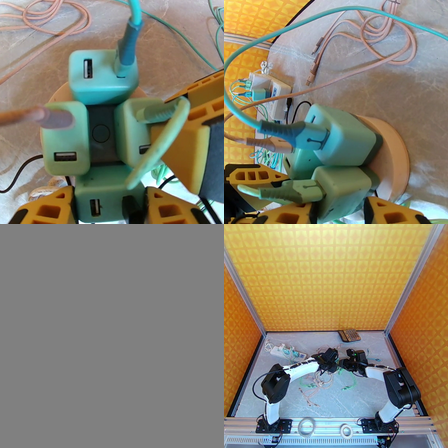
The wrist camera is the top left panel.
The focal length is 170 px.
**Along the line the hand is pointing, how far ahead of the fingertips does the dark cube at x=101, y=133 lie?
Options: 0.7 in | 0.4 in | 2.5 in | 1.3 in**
1.3 in

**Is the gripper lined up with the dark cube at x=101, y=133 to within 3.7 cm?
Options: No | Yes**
Yes

